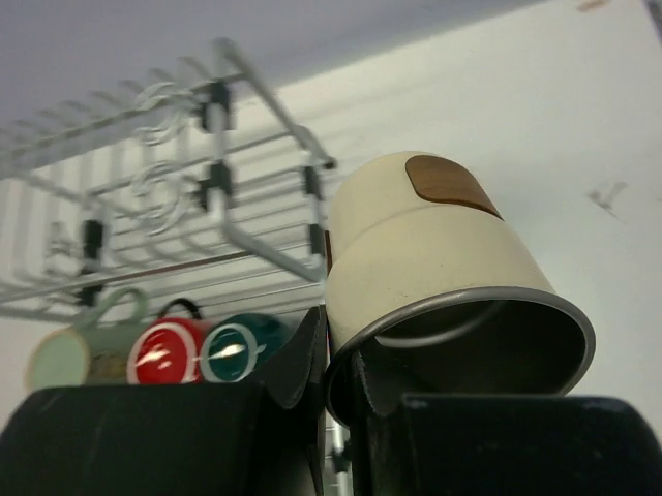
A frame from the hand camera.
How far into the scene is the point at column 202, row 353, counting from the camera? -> Approximately 31.3 centimeters.
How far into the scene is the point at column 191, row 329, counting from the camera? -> Approximately 35.7 centimeters.
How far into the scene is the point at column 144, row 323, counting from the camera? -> Approximately 44.1 centimeters.
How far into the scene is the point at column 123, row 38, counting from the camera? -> Approximately 52.3 centimeters.
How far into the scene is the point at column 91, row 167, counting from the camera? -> Approximately 64.5 centimeters.
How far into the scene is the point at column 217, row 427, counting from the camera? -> Approximately 3.2 centimeters.
